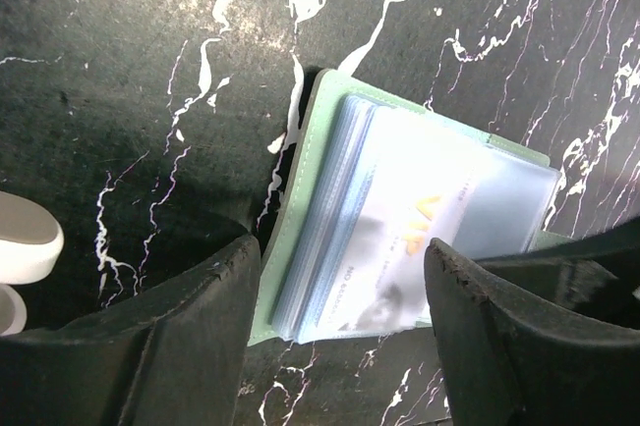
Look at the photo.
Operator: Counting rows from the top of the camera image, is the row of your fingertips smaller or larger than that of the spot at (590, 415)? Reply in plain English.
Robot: The row number is smaller for the fingertips.
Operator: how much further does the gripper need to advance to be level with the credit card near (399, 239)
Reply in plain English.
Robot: Projected onto the approach axis, the distance from the fingertips to the credit card near (399, 239) comes to 12 millimeters.
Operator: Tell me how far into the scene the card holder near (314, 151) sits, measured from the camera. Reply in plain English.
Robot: From the viewpoint of this photo, the card holder near (314, 151) is 145 millimeters away.
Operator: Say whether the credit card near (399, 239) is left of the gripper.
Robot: No
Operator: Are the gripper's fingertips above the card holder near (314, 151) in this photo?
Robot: No.
